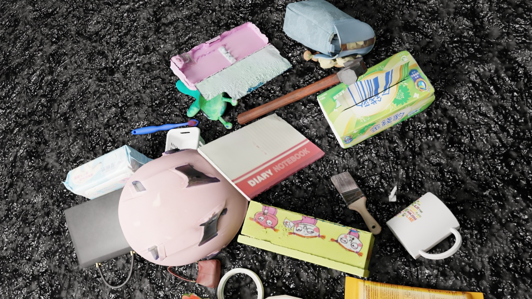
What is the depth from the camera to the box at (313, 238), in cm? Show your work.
Edge pixels: (244, 221), (370, 255)
Real span parallel to the image plane ≈ 23.3 cm
Span in pixels = √((370 − 244)² + (255 − 221)²) = 131 px
Focal length ≈ 380 px
Depth = focal length × real span ÷ span in pixels = 380 × 23.3 ÷ 131 = 67.6 cm
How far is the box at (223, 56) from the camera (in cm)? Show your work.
Edge pixels: (186, 87), (274, 46)
Real span parallel to the image plane ≈ 21.1 cm
Span in pixels = √((274 − 186)² + (87 − 46)²) = 97 px
Depth = focal length × real span ÷ span in pixels = 380 × 21.1 ÷ 97 = 82.7 cm
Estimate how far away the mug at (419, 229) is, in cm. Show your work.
Edge pixels: (411, 203), (451, 255)
Real span parallel to the image plane ≈ 11.0 cm
Span in pixels = √((451 − 411)² + (255 − 203)²) = 66 px
Depth = focal length × real span ÷ span in pixels = 380 × 11.0 ÷ 66 = 63.3 cm
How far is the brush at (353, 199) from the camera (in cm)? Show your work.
Edge pixels: (339, 173), (377, 234)
Real span parallel to the image plane ≈ 13.2 cm
Span in pixels = √((377 − 339)² + (234 − 173)²) = 72 px
Depth = focal length × real span ÷ span in pixels = 380 × 13.2 ÷ 72 = 69.7 cm
